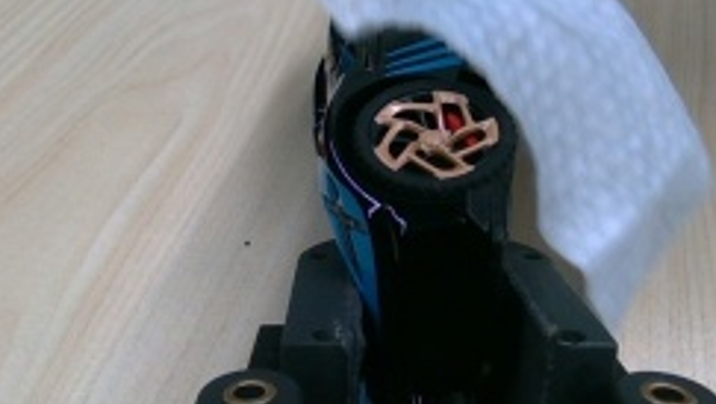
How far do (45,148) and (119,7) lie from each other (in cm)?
7.1

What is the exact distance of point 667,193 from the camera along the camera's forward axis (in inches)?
3.93

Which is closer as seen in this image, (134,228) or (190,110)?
(134,228)

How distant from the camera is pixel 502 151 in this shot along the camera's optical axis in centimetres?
7.6

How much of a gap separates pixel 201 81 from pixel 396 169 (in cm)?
13.9

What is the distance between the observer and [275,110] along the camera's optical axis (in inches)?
7.50

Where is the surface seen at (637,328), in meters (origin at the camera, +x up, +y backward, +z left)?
(-0.028, -0.139, -0.062)

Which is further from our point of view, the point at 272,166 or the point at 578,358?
the point at 272,166

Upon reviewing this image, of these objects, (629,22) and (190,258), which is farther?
(190,258)

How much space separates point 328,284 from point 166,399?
0.208 ft

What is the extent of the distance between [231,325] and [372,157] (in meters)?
0.079

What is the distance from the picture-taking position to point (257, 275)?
0.150 m

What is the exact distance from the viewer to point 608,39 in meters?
0.100

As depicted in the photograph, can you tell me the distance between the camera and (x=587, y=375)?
0.071 metres

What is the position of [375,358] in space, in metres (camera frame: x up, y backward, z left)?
(-0.022, -0.087, -0.002)

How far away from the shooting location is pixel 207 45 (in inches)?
8.37

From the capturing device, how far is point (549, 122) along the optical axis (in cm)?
8.4
